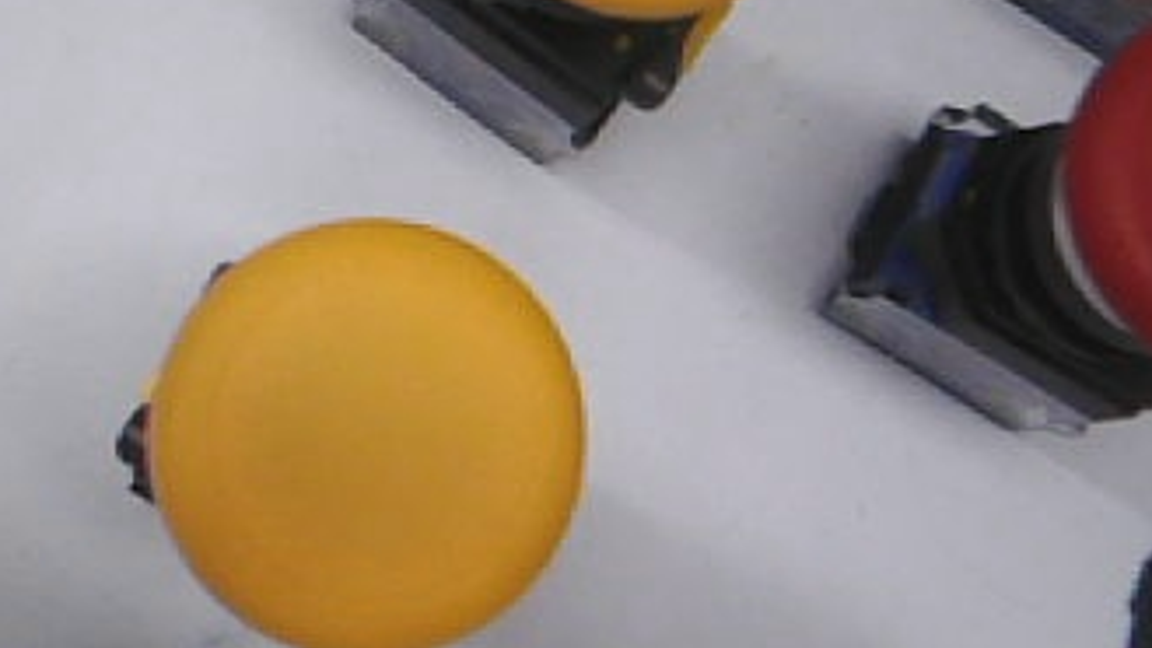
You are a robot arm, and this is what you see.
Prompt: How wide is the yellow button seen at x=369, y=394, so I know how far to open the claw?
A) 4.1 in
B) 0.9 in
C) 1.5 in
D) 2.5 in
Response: C

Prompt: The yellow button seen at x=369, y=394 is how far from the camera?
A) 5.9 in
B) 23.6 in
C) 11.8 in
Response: A

